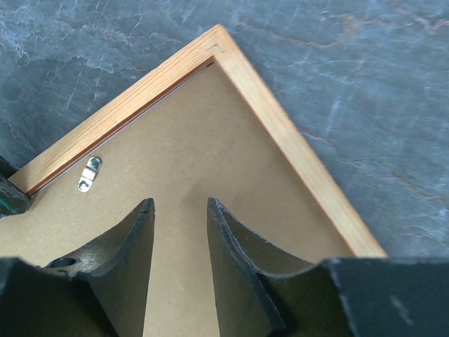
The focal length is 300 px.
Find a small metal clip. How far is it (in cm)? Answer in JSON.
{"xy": [93, 164], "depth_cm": 19.1}
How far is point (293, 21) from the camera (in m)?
0.186
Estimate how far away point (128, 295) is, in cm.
7.8
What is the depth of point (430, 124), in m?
0.179
